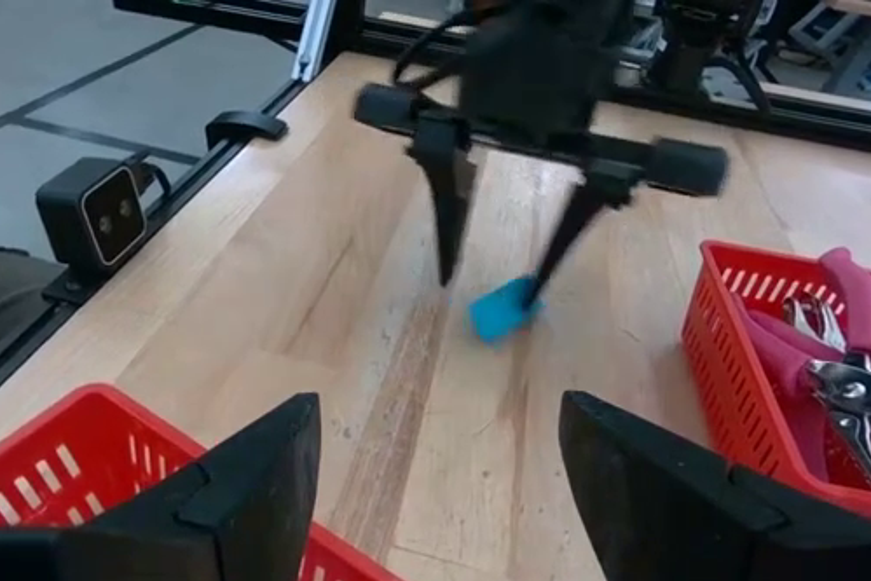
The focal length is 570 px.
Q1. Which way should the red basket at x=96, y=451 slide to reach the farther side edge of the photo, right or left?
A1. right

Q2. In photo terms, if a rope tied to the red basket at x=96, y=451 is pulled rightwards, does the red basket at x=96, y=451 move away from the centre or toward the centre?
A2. toward the centre

